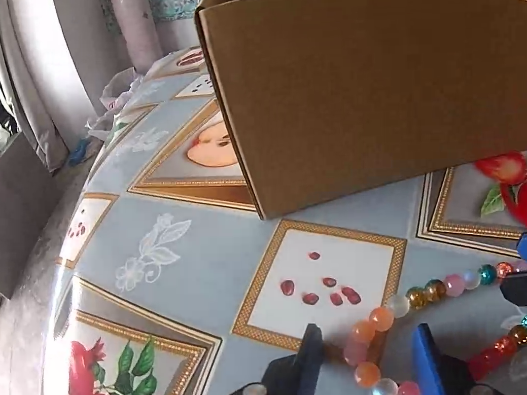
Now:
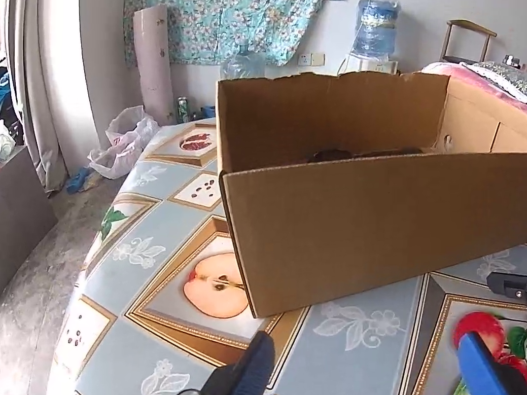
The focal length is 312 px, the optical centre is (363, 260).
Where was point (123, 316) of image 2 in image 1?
[125, 192]
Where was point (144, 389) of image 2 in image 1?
[142, 246]
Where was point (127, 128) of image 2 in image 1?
[120, 90]
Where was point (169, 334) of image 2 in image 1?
[172, 192]
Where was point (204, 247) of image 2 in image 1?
[207, 120]
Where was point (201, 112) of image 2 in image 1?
hidden
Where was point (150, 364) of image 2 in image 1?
[151, 222]
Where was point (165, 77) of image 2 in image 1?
[151, 37]
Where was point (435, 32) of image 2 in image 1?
out of view
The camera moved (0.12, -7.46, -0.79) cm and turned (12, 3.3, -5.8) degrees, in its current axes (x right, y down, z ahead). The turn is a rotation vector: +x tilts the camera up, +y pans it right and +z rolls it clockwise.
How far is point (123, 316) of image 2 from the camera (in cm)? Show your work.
In image 1: (125, 192)
Lens distortion: too large to triangulate
Depth by eye ≈ 18.6 cm
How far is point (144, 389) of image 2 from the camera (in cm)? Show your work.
In image 1: (142, 246)
Lens distortion: too large to triangulate
Depth by eye ≈ 15.4 cm
